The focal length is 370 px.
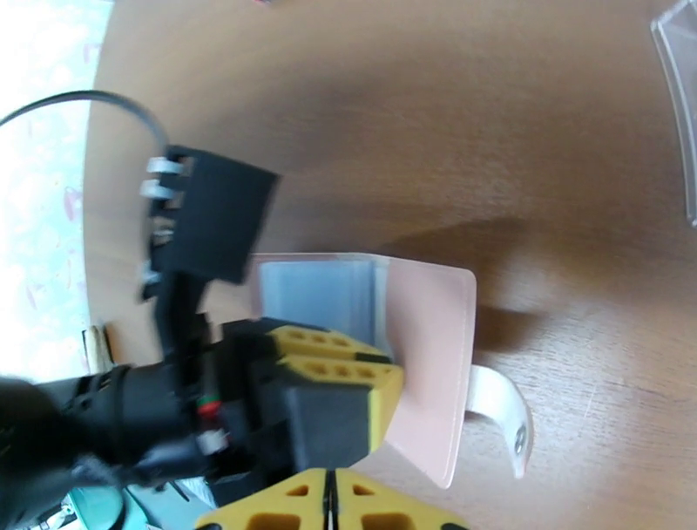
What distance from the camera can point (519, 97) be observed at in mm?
141

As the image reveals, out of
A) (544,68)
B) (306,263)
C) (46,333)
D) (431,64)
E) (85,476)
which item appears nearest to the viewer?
(85,476)

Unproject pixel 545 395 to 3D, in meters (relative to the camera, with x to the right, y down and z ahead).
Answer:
(0.104, 0.053, 0.159)

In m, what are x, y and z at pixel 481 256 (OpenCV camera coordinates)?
(0.068, -0.016, 0.169)

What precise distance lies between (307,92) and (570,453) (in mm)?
263

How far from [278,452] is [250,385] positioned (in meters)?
0.031

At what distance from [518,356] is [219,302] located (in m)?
0.226

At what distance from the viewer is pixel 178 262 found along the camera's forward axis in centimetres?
11.0

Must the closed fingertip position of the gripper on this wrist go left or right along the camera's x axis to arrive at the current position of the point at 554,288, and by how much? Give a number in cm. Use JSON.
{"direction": "right", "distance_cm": 9.8}

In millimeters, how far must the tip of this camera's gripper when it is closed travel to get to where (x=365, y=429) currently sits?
50

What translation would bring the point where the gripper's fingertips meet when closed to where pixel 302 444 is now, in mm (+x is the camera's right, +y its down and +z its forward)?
(-17, 9, 40)

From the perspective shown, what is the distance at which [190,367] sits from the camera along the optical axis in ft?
0.441

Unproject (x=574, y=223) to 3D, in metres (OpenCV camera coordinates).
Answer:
(0.107, -0.031, 0.140)

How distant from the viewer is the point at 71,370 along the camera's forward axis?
1.874ft

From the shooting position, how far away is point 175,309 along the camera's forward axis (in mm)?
123

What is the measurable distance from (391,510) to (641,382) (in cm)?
15.0

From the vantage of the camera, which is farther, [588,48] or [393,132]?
[393,132]

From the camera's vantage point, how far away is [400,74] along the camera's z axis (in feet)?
0.566

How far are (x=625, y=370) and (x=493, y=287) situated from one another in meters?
0.084

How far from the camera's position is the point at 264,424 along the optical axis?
125 millimetres

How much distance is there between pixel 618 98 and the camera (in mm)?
111

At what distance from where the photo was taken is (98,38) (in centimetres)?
45.2

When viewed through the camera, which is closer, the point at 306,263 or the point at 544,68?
the point at 544,68

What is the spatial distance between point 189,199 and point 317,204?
121 millimetres

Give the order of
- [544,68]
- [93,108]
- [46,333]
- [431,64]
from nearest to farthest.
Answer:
[544,68]
[431,64]
[93,108]
[46,333]

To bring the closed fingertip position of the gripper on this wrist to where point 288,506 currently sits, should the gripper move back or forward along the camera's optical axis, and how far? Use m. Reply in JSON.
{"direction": "back", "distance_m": 0.022}
